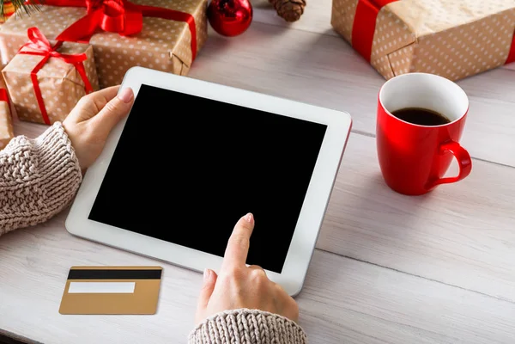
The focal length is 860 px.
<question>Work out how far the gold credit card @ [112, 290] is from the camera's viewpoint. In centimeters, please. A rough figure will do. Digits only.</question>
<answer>77</answer>
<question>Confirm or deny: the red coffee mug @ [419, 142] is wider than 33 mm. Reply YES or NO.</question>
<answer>YES.</answer>
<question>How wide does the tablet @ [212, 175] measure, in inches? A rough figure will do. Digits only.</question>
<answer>9</answer>
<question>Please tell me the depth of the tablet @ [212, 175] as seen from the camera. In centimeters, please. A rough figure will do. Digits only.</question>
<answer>80</answer>
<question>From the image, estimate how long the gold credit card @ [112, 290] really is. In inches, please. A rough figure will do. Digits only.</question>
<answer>3</answer>
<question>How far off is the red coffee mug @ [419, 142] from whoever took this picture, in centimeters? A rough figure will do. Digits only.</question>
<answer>77</answer>
